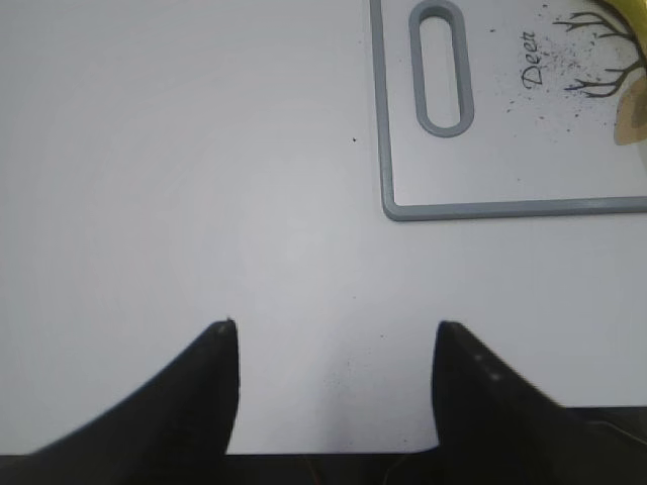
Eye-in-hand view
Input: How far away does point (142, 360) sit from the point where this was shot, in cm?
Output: approximately 32.5 centimeters
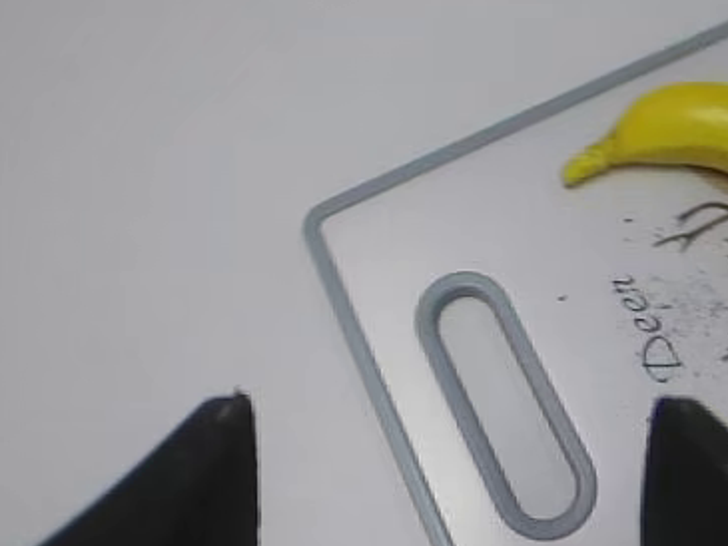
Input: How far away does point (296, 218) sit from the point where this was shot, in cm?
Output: approximately 43.9 centimeters
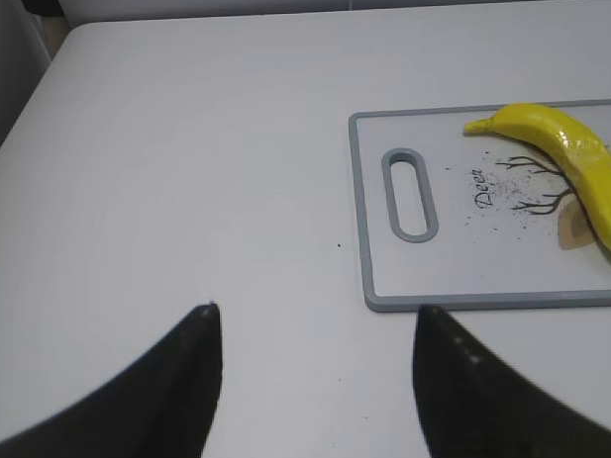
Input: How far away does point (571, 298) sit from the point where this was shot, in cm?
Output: approximately 36.4 centimeters
